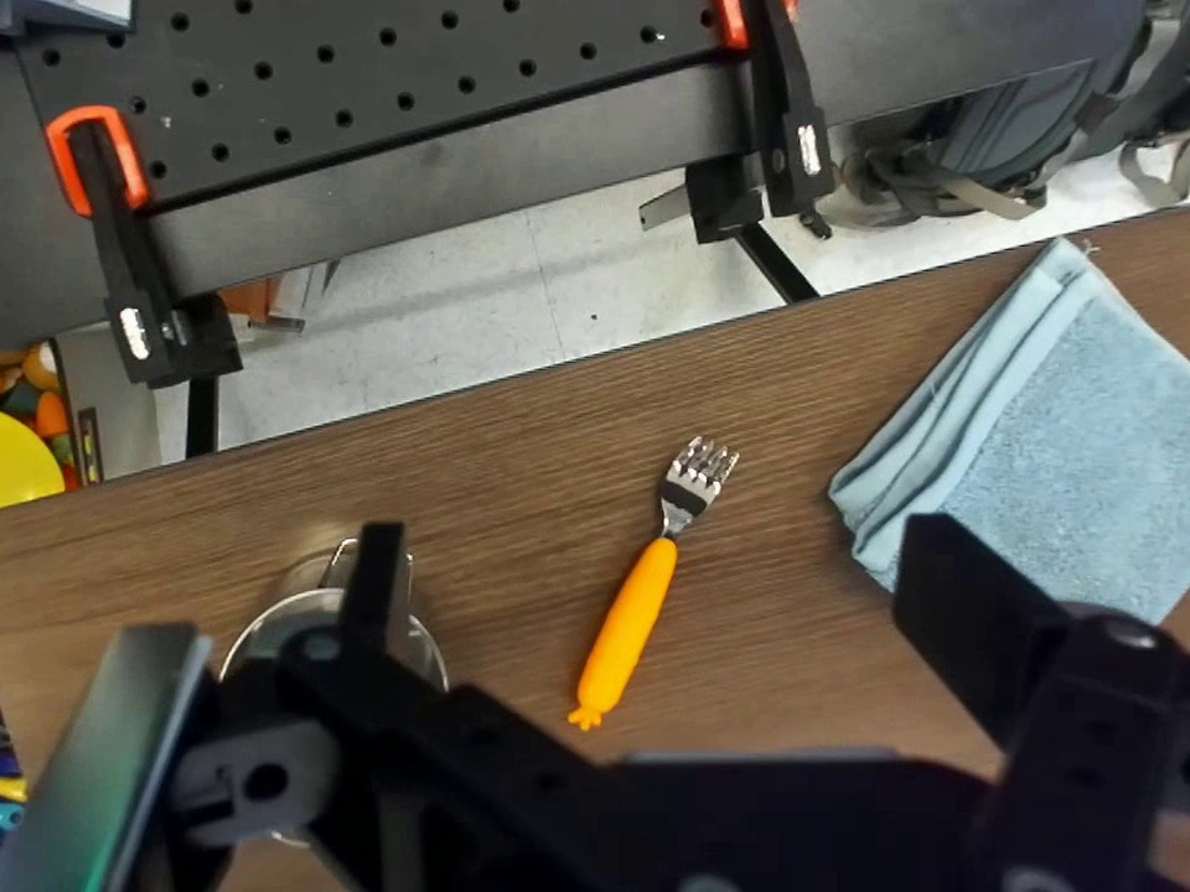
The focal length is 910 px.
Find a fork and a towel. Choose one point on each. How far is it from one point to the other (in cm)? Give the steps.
Fork: at (700, 468), depth ~ 44.1 cm
Towel: at (1064, 437), depth ~ 41.7 cm
Gap across the image ~ 16.2 cm
Depth gap = 44.1 - 41.7 = 2.4 cm
Straight-line distance = sqrt(gap across the image**2 + depth gap**2) = sqrt(16.2**2 + 2.4**2) = 16.4 cm
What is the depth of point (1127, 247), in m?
0.425
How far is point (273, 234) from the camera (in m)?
0.385
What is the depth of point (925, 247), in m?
1.163
